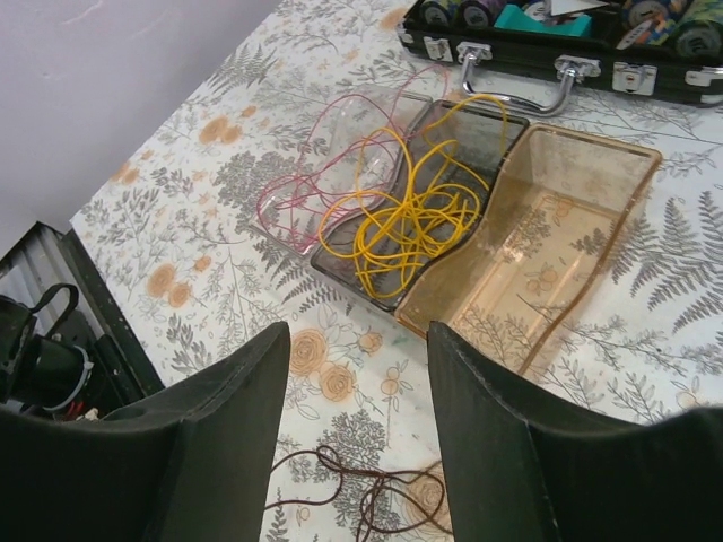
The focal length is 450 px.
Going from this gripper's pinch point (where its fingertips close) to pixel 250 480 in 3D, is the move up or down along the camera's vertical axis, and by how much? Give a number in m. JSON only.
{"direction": "down", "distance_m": 0.027}

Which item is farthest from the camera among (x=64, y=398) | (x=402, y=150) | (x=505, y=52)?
(x=64, y=398)

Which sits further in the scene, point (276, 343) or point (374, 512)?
point (374, 512)

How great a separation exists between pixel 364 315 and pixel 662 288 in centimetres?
20.2

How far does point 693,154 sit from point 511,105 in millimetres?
142

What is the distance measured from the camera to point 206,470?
7.2 centimetres

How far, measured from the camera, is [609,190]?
291mm

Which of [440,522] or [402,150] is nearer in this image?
[440,522]

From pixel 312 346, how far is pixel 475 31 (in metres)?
0.310

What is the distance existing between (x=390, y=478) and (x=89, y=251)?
0.490 metres

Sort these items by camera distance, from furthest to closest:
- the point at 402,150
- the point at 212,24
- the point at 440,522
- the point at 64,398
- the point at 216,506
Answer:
1. the point at 212,24
2. the point at 64,398
3. the point at 402,150
4. the point at 440,522
5. the point at 216,506

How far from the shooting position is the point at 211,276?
17.58 inches

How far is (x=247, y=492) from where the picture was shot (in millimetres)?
99

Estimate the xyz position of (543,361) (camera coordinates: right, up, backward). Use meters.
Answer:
(0.116, -0.055, -0.281)

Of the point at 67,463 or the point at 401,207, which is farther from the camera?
the point at 401,207

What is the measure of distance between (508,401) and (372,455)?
238 mm

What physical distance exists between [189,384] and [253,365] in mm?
16

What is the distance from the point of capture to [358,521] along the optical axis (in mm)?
282

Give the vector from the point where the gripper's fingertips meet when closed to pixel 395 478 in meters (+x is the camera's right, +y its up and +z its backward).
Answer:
(0.023, -0.111, -0.136)

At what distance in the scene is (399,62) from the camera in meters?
0.483

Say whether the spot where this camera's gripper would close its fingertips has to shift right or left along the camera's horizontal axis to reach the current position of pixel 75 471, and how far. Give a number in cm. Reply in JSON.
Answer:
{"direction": "left", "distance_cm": 2.8}

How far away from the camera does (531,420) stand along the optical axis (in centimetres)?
7.0

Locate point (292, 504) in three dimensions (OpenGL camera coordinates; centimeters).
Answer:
(-4.8, -15.8, -30.5)

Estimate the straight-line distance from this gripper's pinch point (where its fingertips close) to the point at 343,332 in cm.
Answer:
20.5

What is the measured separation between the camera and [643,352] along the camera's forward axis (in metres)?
0.260

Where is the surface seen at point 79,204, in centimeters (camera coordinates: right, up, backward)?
(-43.2, 10.9, -67.2)

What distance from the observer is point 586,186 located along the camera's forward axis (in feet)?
0.998
